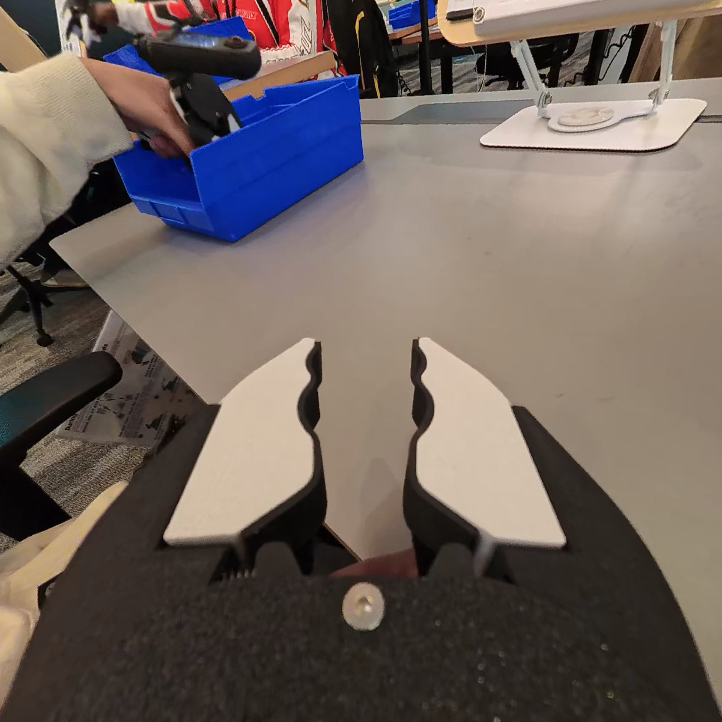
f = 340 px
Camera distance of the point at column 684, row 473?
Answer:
around 15.0 cm
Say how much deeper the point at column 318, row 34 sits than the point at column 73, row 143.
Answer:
around 76.9 cm
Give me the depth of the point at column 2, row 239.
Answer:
around 35.4 cm
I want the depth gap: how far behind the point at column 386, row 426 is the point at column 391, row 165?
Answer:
around 30.9 cm
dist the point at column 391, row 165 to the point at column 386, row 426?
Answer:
around 45.0 cm
